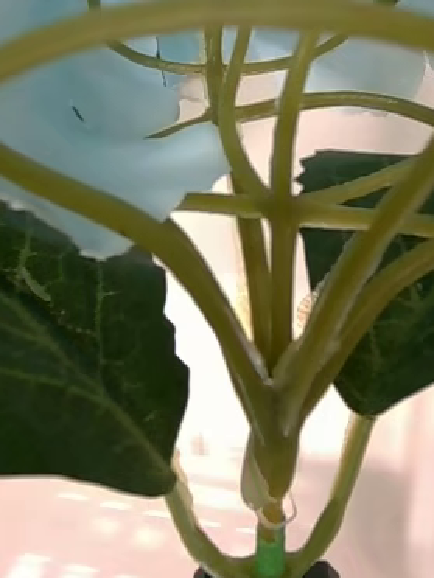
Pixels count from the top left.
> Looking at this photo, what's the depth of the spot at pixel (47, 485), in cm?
34.0 cm
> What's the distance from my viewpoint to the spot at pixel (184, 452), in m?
0.321 m
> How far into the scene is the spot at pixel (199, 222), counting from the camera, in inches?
10.5 in
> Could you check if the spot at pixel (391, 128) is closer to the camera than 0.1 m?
No
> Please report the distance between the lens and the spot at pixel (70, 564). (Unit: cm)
30.7 cm
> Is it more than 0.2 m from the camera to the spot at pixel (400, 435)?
Yes
